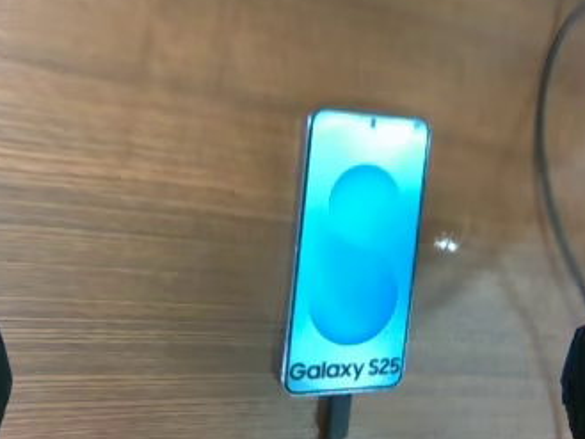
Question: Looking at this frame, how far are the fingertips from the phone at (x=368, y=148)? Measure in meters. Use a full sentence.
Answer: The phone at (x=368, y=148) is located 0.210 m from the end effector's fingertips.

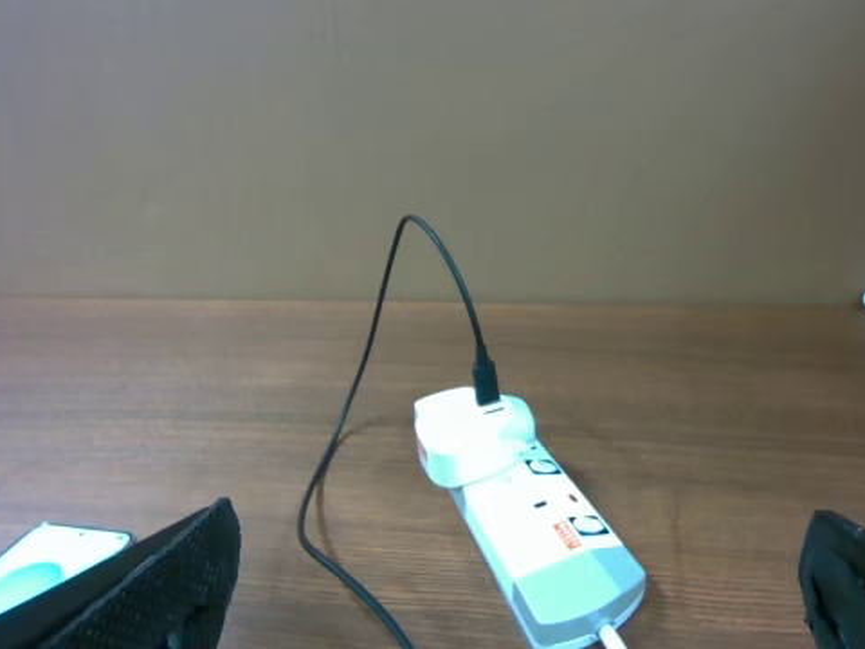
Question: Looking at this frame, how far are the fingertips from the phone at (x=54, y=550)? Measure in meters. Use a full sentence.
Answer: The phone at (x=54, y=550) is located 0.361 m from the end effector's fingertips.

